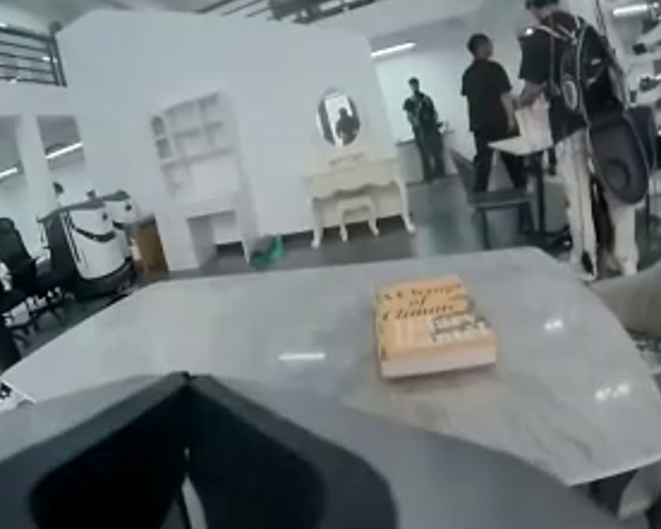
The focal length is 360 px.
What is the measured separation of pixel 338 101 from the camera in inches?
139.11

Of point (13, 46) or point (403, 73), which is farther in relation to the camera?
point (403, 73)

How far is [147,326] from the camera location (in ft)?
2.646

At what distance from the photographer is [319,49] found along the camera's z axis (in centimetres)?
337.2

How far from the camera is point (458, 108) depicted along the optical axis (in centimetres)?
551.0

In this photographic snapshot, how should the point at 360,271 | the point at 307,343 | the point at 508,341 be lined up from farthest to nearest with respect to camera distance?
the point at 360,271
the point at 307,343
the point at 508,341

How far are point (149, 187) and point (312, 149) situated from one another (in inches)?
78.60

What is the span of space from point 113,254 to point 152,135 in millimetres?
1510

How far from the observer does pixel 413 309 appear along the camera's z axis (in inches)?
24.57

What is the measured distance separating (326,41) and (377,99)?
0.794m

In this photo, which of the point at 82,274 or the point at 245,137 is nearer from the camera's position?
the point at 82,274

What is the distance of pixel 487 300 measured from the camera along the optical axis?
27.44 inches

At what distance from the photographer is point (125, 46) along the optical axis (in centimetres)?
324.7

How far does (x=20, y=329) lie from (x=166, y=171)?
2377 millimetres

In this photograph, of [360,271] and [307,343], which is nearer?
[307,343]

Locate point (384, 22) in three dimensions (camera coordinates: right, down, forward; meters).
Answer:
(0.950, -3.227, 4.444)

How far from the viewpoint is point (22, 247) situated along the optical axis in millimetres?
2533

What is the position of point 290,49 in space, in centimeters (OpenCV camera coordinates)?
(-29.0, -222.9, 335.4)

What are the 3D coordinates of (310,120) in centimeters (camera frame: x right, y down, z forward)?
(-15.3, -147.8, 359.1)

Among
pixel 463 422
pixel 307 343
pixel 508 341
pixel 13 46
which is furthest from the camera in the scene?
pixel 13 46

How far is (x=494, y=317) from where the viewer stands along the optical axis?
0.642m

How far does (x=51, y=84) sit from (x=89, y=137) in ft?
2.871

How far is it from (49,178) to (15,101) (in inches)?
39.77
